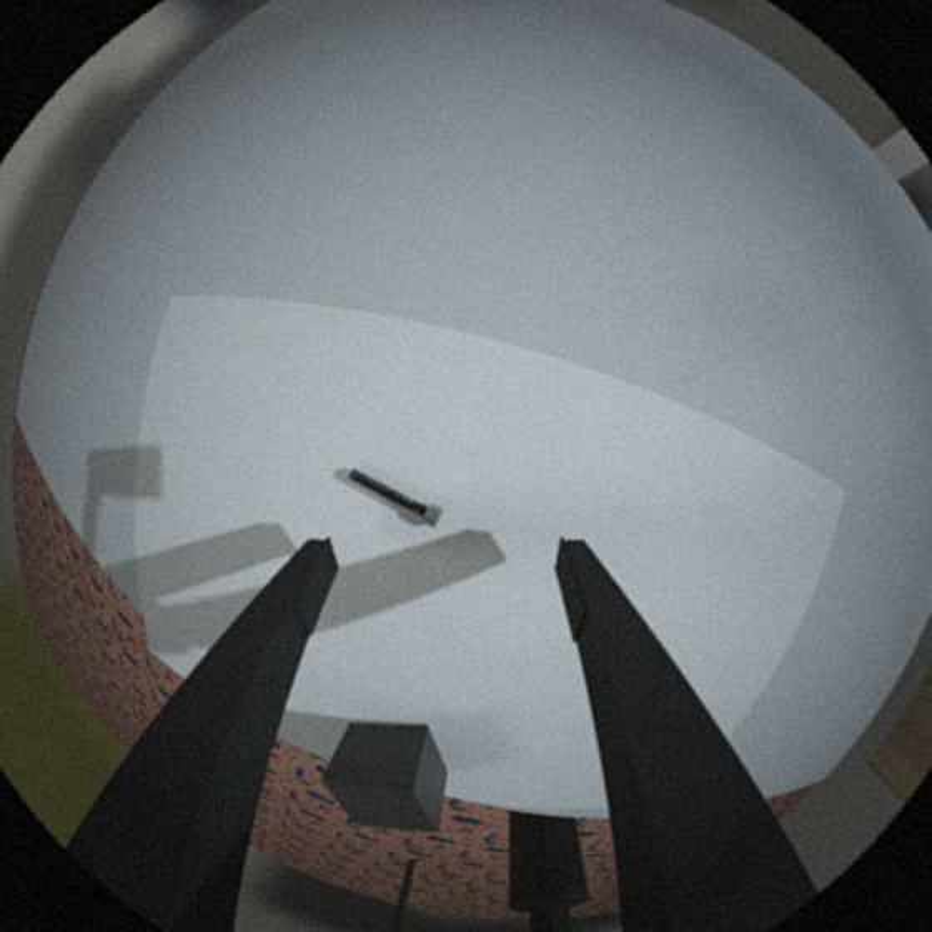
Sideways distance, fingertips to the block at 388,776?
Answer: 2.5 cm left
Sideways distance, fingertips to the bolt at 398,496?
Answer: 1.7 cm left
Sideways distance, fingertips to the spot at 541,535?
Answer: 3.5 cm right
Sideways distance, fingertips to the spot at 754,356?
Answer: 13.7 cm right
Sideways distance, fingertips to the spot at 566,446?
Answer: 4.3 cm right
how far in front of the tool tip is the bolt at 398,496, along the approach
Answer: 1.9 cm
